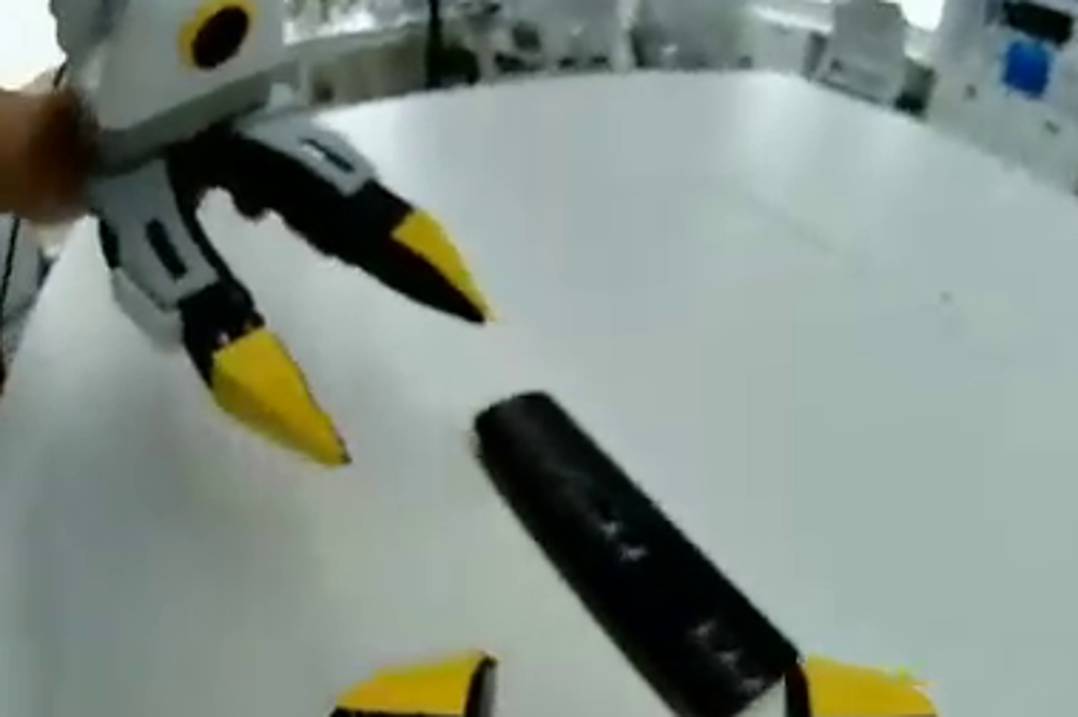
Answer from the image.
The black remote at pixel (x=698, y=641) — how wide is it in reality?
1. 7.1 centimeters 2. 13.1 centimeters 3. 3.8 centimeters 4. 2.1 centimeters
3
